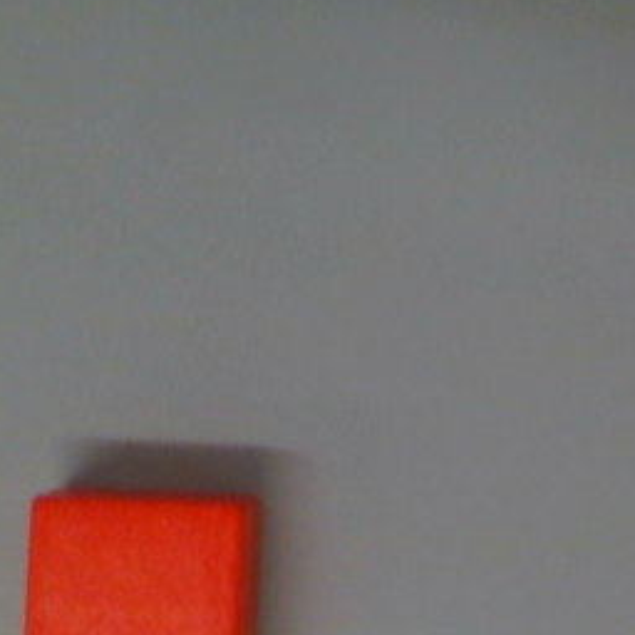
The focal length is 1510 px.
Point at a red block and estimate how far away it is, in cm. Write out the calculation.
Position in the image: (140, 579)
Edge pixels: (28, 597), (253, 606)
Span in the image = sqrt((253 - 28)^2 + (606 - 597)^2) = 225 px
Real span: about 4.6 cm
Depth = focal length * real span / span in the image = 1510 * 4.6 / 225 = 30.9 cm
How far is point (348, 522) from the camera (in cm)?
33.5
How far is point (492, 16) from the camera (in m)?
0.34
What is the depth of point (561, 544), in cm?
33.5
